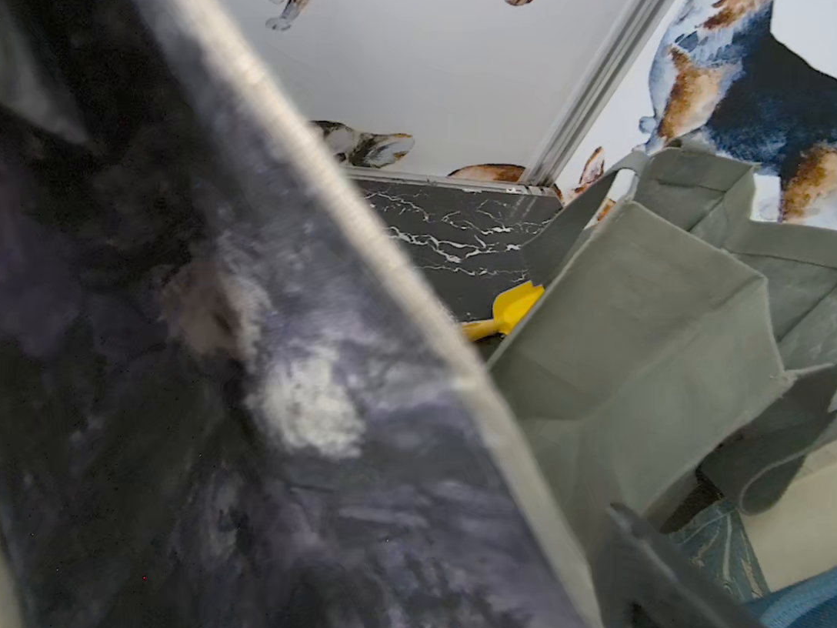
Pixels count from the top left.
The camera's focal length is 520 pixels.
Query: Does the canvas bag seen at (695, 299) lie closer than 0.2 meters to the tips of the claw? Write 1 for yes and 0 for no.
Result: 0
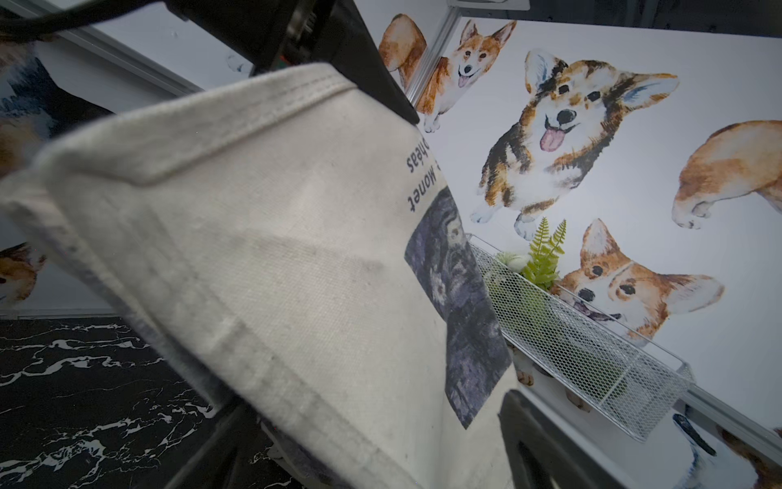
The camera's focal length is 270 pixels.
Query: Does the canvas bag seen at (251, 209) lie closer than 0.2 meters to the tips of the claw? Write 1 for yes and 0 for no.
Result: 1
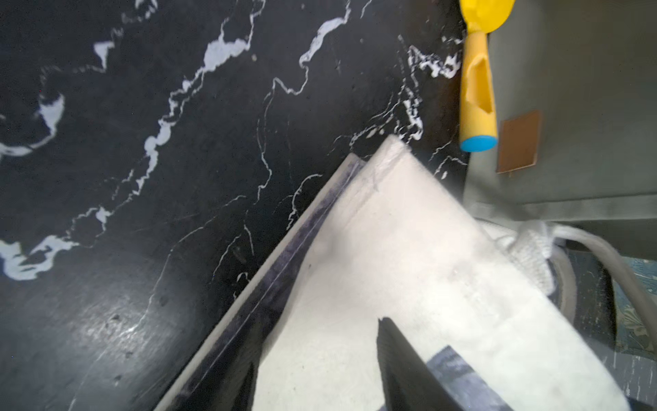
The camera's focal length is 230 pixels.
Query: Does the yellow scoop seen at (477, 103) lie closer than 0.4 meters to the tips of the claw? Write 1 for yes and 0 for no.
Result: 1
